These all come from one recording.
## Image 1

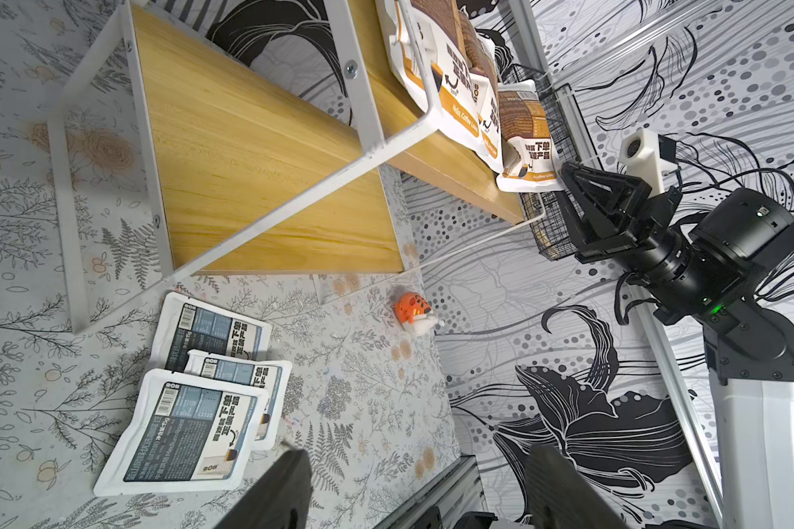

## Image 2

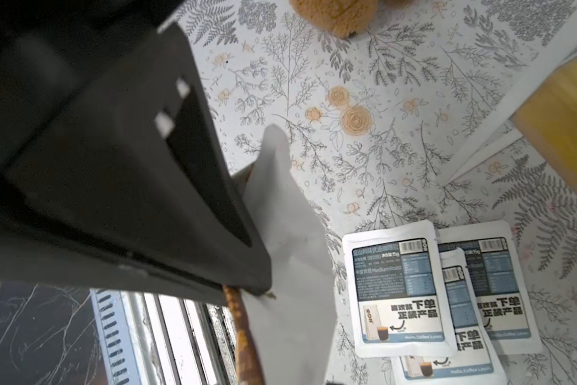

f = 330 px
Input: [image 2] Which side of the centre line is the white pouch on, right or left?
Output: right
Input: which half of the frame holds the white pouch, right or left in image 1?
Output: left
